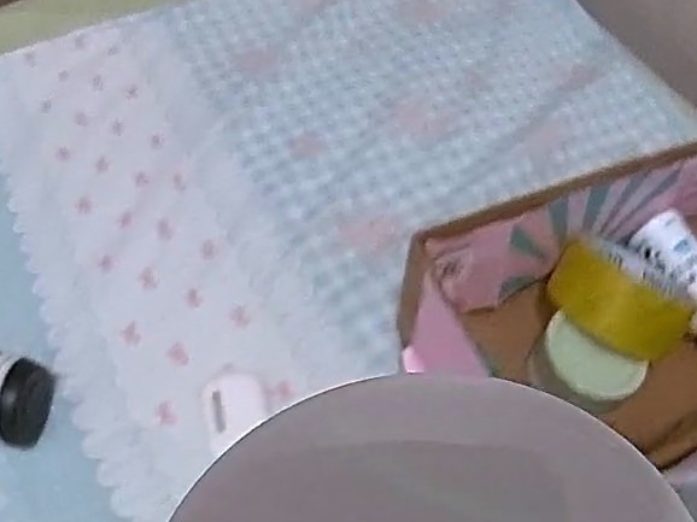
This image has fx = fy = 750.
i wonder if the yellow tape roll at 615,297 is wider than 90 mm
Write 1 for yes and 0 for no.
0
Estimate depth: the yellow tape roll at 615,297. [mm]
432 mm
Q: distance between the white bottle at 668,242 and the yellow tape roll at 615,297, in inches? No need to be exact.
4 in
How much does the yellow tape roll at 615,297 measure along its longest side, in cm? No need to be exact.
9 cm
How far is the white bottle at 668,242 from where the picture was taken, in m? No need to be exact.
0.49 m
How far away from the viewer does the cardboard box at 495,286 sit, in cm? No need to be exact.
47 cm
